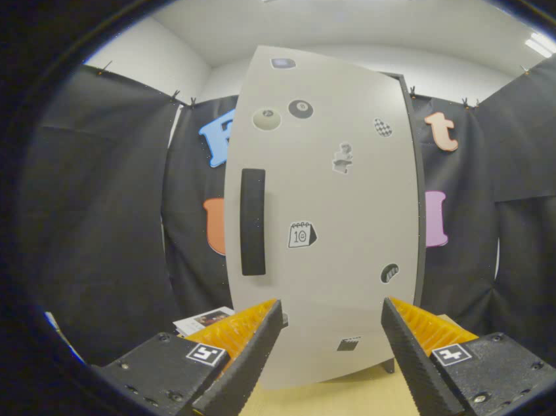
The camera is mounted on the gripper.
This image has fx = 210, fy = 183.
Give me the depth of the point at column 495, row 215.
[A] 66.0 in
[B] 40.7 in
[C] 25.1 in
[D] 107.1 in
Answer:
C
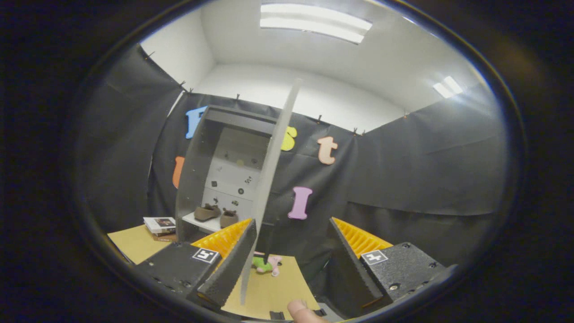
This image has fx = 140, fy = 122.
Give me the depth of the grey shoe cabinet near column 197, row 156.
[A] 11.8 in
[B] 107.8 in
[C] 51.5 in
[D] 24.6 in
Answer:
D
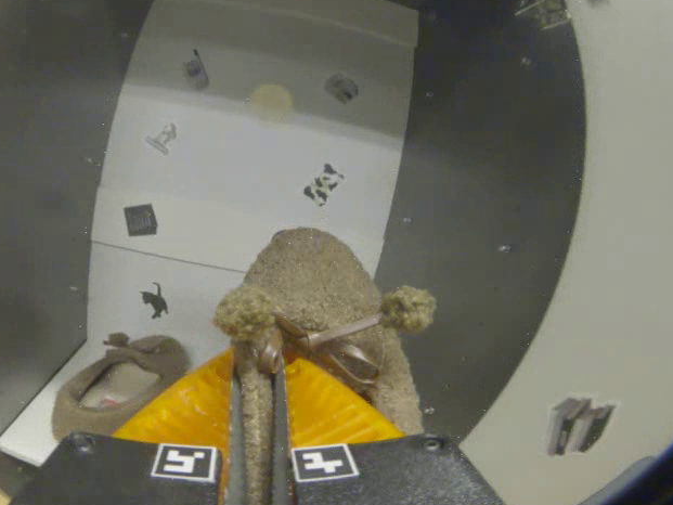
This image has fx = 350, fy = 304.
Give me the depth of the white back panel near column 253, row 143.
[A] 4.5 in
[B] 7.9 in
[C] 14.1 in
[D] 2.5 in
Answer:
C
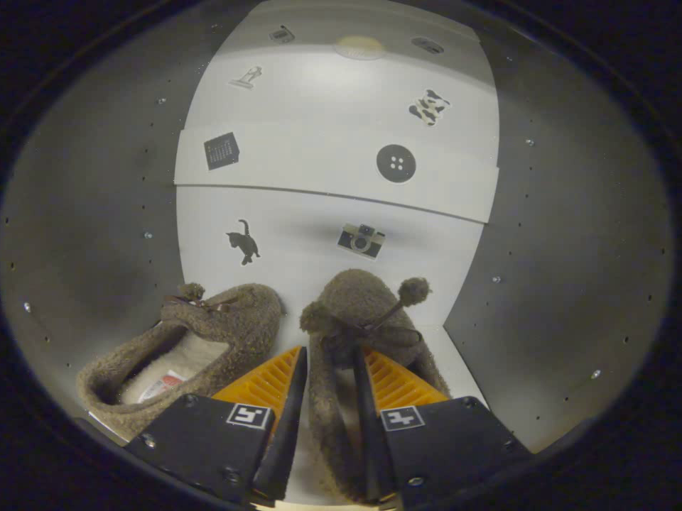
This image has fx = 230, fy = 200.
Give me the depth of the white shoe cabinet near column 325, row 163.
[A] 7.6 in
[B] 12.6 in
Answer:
A
